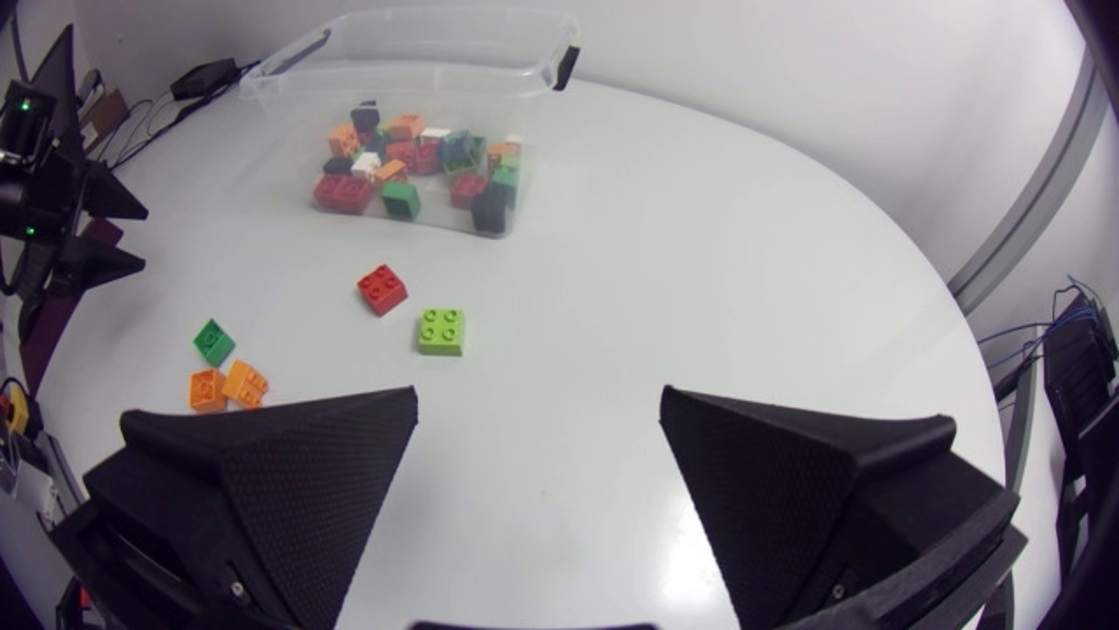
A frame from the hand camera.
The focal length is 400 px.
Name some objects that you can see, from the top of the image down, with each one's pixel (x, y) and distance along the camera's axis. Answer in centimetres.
1. clear plastic bin: [418, 114], 26.1 cm
2. orange toy brick: [406, 126], 27.4 cm
3. orange toy brick: [343, 140], 29.4 cm
4. red toy brick: [406, 153], 29.9 cm
5. red toy brick: [429, 161], 30.4 cm
6. orange toy brick: [394, 170], 32.1 cm
7. green toy brick: [507, 179], 30.9 cm
8. red toy brick: [469, 186], 32.2 cm
9. red toy brick: [333, 191], 35.6 cm
10. green toy brick: [401, 200], 35.4 cm
11. red toy brick: [382, 289], 30.8 cm
12. lime green toy brick: [439, 331], 29.2 cm
13. lime green toy brick: [210, 342], 26.9 cm
14. orange toy brick: [245, 385], 24.1 cm

